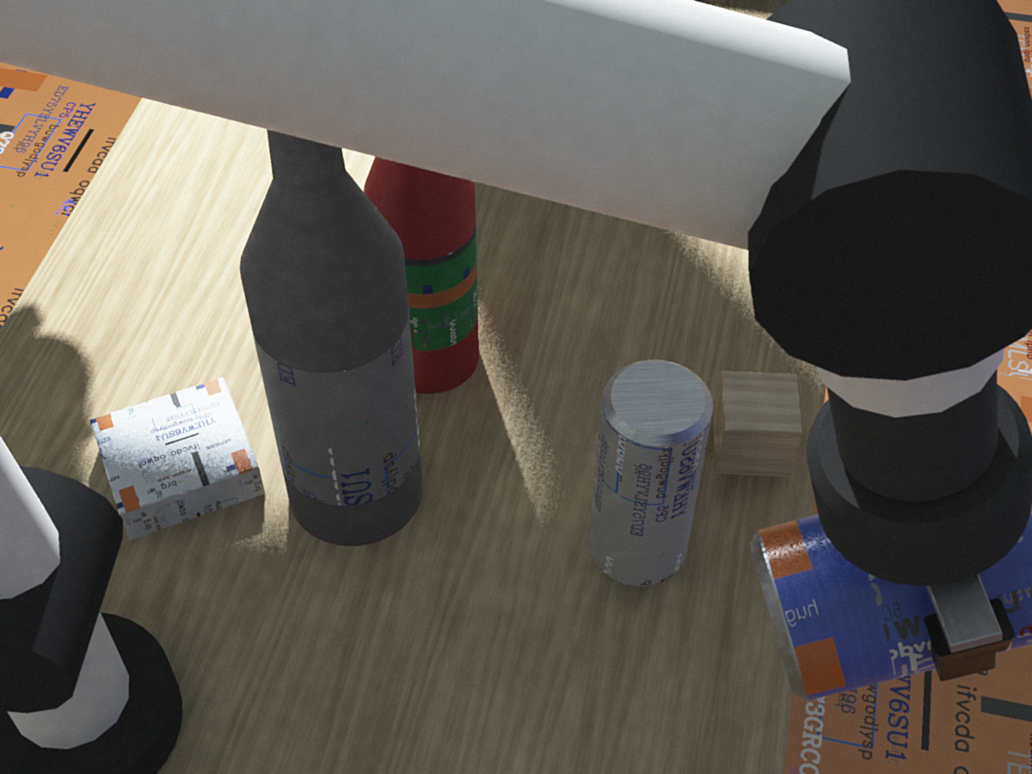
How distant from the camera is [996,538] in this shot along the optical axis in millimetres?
440

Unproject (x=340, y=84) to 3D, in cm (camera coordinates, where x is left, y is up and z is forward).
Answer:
(4.0, 7.0, 32.0)

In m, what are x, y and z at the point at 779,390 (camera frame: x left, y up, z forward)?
(-0.148, -0.002, 0.779)

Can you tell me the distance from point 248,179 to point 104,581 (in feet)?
1.366

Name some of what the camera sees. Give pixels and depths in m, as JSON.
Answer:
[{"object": "can", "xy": [648, 469], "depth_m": 0.660}, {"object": "box", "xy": [177, 457], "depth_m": 0.767}]

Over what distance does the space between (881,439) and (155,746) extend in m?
0.408

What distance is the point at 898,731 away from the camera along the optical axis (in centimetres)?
137.3

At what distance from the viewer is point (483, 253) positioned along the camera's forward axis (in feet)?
2.968

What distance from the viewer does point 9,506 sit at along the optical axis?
0.530m

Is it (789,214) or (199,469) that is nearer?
(789,214)

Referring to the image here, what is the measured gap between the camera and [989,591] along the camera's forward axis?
485 millimetres

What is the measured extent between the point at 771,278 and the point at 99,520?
0.366 meters

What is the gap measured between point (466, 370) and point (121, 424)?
0.660ft

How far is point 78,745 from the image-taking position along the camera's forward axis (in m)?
0.652

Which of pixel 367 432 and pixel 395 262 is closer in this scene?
pixel 395 262

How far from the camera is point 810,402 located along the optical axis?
828mm

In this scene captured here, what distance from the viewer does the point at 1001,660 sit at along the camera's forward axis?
142.2cm

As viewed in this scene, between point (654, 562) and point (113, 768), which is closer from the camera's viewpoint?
point (113, 768)
